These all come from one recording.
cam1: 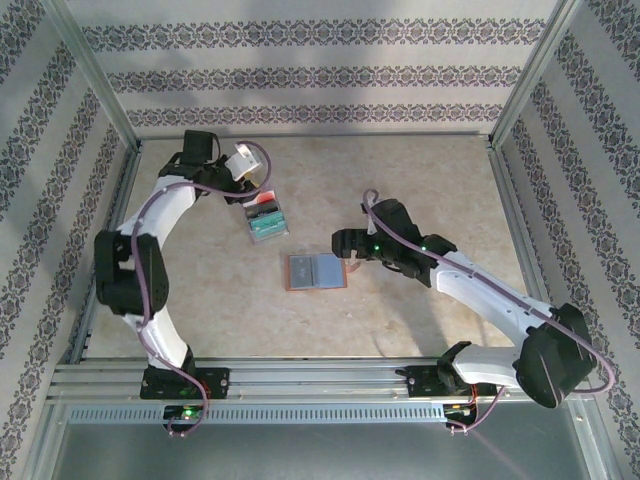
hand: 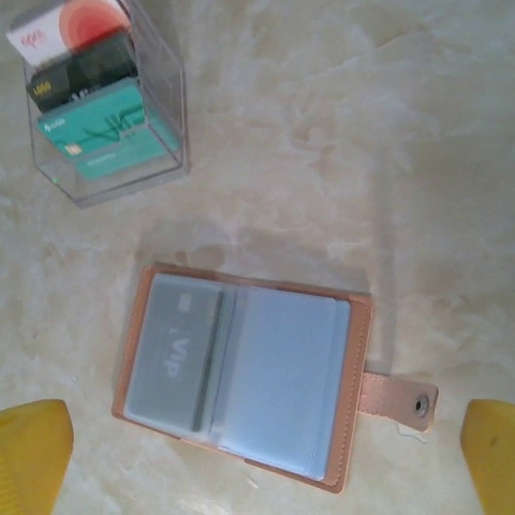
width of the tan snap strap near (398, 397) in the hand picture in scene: 2.1 cm
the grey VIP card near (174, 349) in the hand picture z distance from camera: 26.9 cm
